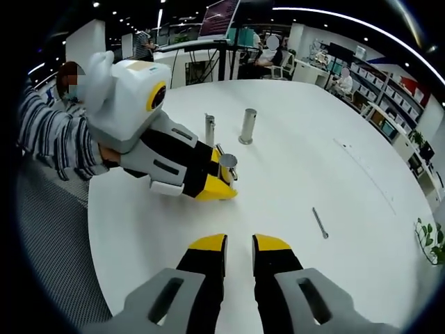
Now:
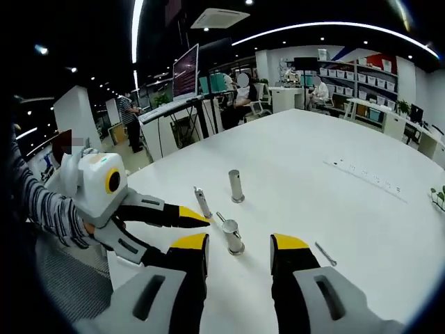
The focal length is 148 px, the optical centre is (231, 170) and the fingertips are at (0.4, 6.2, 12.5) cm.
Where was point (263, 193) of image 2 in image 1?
[271, 143]
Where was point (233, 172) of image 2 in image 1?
[250, 110]
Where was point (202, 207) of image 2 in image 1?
[208, 133]
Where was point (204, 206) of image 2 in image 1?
[209, 133]
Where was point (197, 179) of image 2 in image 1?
[209, 110]
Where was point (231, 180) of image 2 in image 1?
[246, 118]
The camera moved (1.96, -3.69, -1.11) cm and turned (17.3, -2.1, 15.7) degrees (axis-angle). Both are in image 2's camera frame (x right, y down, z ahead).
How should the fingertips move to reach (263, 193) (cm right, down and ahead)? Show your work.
In image 1: (271, 143)
Lens distortion: too large to triangulate
Depth ≈ 29.7 cm
Right of the camera ≈ 6.6 cm
Down from the camera ≈ 4.9 cm
From the fingertips = (right, down, depth) − fingertips = (6.6, 4.9, 29.7) − (0.4, 6.2, 12.5) = (6.2, -1.3, 17.2) cm
Between the fingers? no
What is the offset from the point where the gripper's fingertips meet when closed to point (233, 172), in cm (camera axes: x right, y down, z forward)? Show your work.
In image 1: (250, 110)
Lens distortion: too large to triangulate
Depth ≈ 26.3 cm
Right of the camera = (x − centre x) × depth / focal length = (233 − 231) × 26.3 / 148 = 0.4 cm
Down from the camera = (y − centre y) × depth / focal length = (172 − 170) × 26.3 / 148 = 0.4 cm
From the fingertips = (right, down, depth) − fingertips = (0.4, 0.4, 26.3) − (0.4, 6.2, 12.5) = (0.0, -5.8, 13.8) cm
Between the fingers? no
